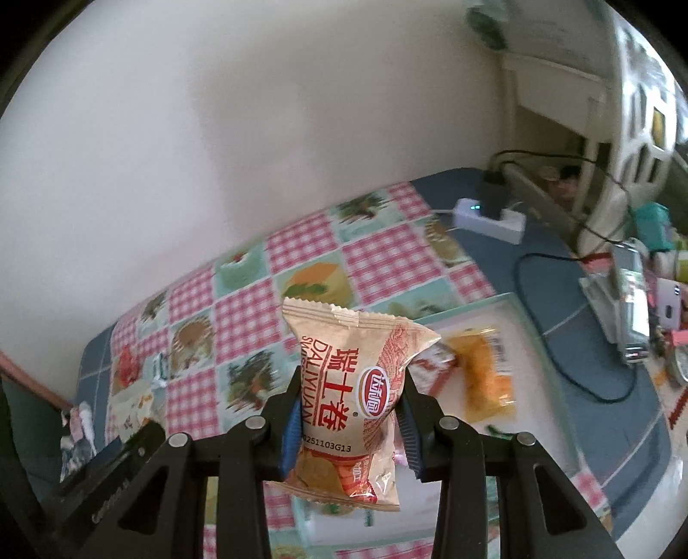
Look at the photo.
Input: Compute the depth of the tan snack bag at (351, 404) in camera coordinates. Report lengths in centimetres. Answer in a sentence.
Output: The distance between the lens and the tan snack bag at (351, 404) is 8.8 centimetres.
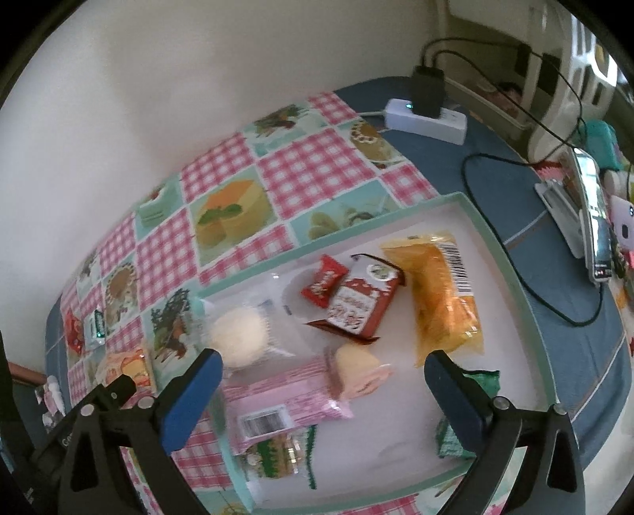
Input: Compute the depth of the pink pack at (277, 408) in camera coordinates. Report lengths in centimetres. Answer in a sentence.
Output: The distance between the lens and the pink pack at (277, 408) is 15.6 centimetres.
